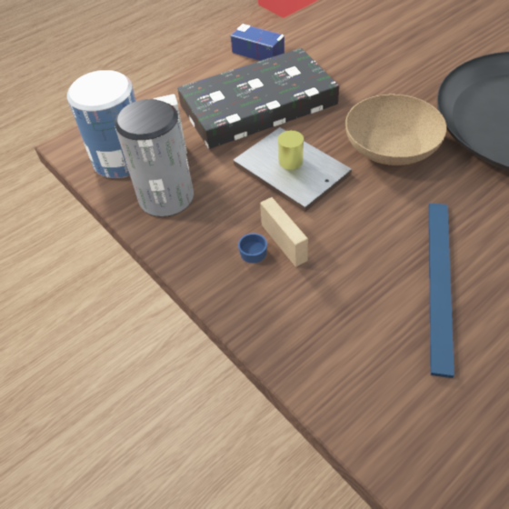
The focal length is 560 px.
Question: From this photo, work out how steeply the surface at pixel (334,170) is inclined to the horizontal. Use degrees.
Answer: About 0°.

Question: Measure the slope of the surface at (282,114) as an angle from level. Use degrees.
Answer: About 90°.

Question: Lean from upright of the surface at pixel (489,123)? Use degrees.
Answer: About 90°.

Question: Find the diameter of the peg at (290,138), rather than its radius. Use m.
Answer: About 0.031 m.

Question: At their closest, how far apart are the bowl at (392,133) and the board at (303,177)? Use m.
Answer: About 0.021 m.

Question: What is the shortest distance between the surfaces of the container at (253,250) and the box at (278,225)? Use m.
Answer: About 0.012 m.

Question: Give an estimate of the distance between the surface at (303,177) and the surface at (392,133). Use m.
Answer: About 0.142 m.

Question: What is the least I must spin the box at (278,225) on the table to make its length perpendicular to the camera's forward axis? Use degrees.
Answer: About 60°.

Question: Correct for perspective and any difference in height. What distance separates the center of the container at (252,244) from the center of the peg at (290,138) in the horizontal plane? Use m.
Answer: About 0.143 m.

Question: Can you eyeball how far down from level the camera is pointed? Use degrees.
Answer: About 51°.

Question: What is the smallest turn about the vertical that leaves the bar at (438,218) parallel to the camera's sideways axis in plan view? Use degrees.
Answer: About 80°.

